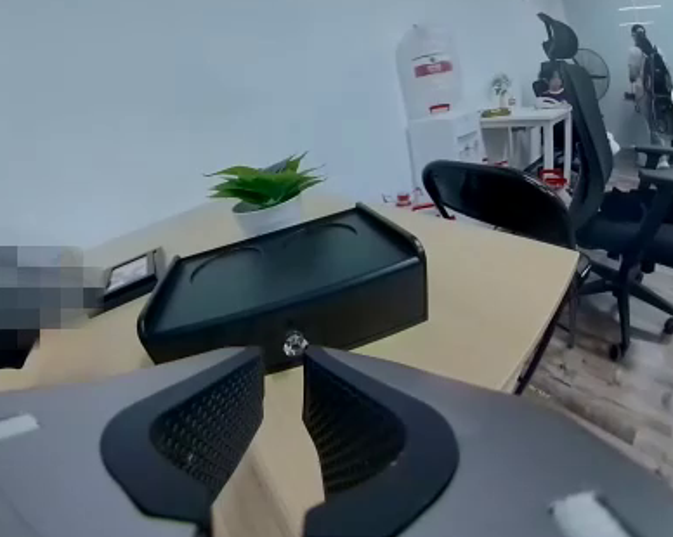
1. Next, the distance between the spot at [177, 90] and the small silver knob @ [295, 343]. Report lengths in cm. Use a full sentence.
A string stretched from the spot at [177, 90] to the small silver knob @ [295, 343] would measure 97.1 centimeters.
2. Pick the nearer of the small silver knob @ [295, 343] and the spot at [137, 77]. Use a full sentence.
Comparing how far the small silver knob @ [295, 343] and the spot at [137, 77] are from the camera, the nearer is the small silver knob @ [295, 343].
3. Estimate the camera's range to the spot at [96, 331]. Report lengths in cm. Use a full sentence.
Along the camera's viewing axis, the spot at [96, 331] is 29.0 centimeters out.
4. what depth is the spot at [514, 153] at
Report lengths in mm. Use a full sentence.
Seen from the camera, the spot at [514, 153] lies at a depth of 2170 millimeters.
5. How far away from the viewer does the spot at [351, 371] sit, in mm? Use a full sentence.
The spot at [351, 371] has a depth from the camera of 88 millimeters.
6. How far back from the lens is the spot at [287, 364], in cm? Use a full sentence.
The distance from the camera to the spot at [287, 364] is 22.4 centimeters.
